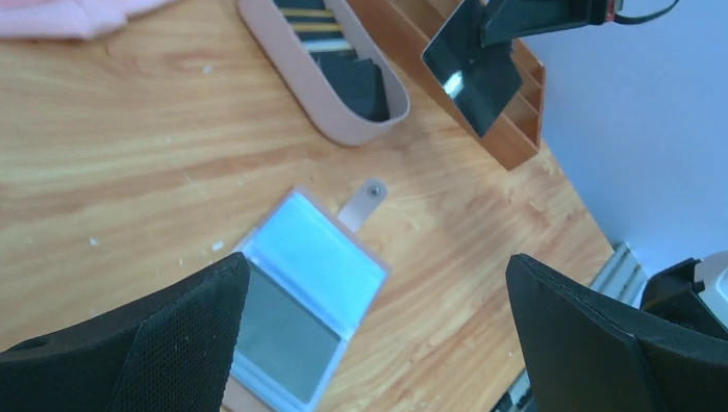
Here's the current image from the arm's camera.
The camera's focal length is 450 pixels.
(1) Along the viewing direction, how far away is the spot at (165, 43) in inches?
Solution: 13.7 inches.
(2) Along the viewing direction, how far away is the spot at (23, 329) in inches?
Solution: 8.6 inches.
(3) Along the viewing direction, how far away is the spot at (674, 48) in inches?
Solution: 24.1 inches.
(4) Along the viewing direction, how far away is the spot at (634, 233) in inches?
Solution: 28.0 inches.
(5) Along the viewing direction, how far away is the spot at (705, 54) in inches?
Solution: 23.2 inches.
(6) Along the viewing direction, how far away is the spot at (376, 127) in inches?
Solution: 15.3 inches.
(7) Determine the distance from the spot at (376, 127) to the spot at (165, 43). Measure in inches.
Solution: 7.0 inches.
